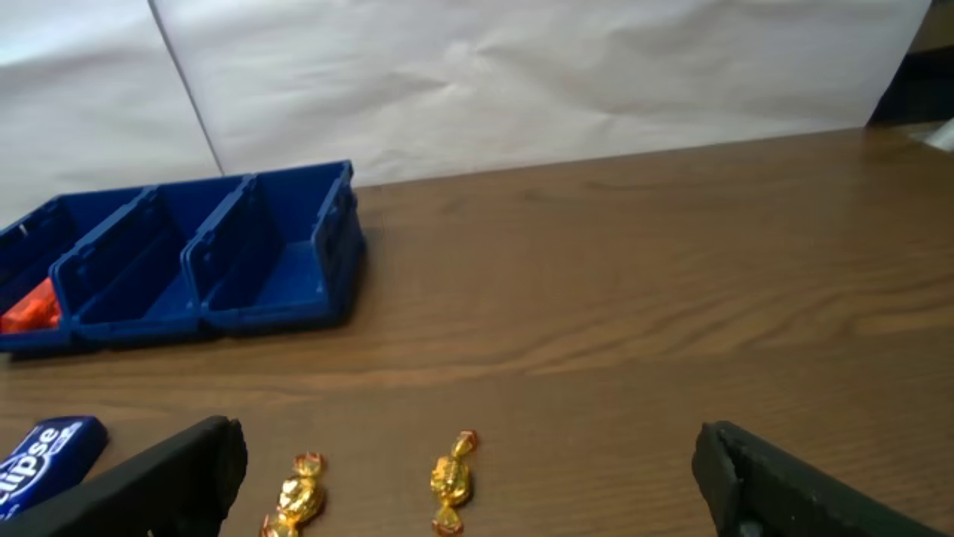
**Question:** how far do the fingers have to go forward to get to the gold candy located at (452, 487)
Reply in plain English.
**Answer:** Something like 0.098 m.

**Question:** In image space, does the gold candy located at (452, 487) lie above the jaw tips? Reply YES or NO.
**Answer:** NO.

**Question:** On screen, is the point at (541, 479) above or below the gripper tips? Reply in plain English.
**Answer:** In the picture, the point at (541, 479) is below the gripper tips.

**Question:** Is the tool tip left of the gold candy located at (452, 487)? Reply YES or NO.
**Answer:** NO.

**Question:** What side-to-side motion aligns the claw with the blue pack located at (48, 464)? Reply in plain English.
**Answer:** Something like 0.243 m to the left.

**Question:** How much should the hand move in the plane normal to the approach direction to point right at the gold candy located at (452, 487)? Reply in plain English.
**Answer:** It's 0.014 m to the left and 0.146 m down in the gripper's frame.

